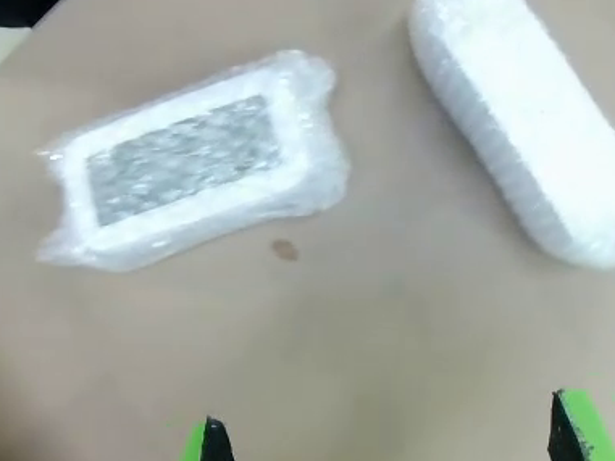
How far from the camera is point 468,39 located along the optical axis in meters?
0.26

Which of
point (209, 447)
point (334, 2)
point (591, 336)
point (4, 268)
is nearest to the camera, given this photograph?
point (209, 447)

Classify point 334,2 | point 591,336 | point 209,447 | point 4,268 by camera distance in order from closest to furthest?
point 209,447
point 591,336
point 334,2
point 4,268

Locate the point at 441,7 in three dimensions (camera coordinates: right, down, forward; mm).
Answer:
(62, -107, 260)

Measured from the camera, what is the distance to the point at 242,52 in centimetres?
35.4

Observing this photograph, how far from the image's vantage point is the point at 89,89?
1.207ft

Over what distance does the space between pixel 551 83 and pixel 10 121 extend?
13.75 inches

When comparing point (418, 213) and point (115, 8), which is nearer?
point (418, 213)

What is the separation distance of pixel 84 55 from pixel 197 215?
161 millimetres

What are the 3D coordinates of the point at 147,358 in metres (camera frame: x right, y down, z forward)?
(-0.103, 0.081, 0.360)

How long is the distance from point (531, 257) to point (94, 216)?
25.4cm

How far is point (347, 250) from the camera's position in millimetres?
344

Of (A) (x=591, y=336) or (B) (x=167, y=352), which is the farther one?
(B) (x=167, y=352)

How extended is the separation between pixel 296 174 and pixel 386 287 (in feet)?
0.30

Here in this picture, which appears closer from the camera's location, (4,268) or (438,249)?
(438,249)

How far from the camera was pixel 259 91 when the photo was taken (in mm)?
300

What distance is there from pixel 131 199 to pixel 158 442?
16.4 cm

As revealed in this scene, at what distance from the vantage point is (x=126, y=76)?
1.196 feet

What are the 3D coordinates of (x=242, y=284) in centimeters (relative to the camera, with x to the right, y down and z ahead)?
(-3.9, 3.3, 35.2)

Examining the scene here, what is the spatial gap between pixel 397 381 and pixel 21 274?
0.26 metres

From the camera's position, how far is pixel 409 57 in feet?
1.12

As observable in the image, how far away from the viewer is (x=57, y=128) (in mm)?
371

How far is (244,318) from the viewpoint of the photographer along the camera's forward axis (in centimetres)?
35.2
